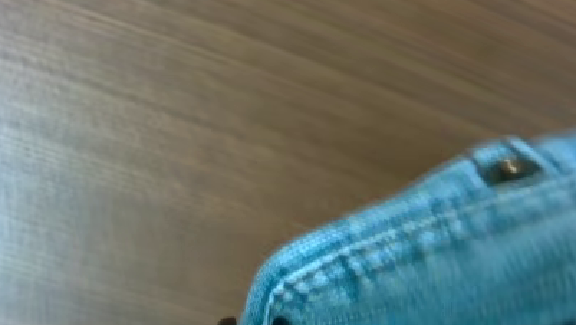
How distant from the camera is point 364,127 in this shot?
0.217m

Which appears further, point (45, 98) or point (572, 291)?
point (572, 291)

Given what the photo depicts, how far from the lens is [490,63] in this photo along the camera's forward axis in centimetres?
24.2

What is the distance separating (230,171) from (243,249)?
33 millimetres

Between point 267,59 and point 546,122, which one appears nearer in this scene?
point 267,59

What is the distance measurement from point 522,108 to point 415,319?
0.402 feet

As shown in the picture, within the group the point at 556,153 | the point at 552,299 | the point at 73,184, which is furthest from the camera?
the point at 556,153

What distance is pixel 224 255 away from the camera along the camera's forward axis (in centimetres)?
18.7

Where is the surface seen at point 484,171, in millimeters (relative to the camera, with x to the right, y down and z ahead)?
(89, 4, 218)

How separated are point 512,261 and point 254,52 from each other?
14.4 cm

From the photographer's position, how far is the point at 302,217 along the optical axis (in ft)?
0.652

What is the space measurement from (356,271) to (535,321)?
0.082m

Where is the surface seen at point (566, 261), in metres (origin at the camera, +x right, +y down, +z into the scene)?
(0.121, 0.043, 0.209)

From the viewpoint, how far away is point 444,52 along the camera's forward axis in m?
0.238

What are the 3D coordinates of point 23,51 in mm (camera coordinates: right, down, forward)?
(-111, -47, 190)

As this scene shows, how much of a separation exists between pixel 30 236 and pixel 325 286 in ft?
0.379

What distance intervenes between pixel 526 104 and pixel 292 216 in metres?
0.135

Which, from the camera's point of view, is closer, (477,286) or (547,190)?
(477,286)

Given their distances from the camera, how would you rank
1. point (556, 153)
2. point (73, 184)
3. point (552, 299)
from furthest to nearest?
point (556, 153) → point (552, 299) → point (73, 184)

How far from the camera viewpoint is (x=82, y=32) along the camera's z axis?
0.198m

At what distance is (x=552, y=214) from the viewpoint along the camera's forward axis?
213 millimetres

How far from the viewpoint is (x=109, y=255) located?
0.579ft

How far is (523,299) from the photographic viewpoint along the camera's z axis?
20.1cm
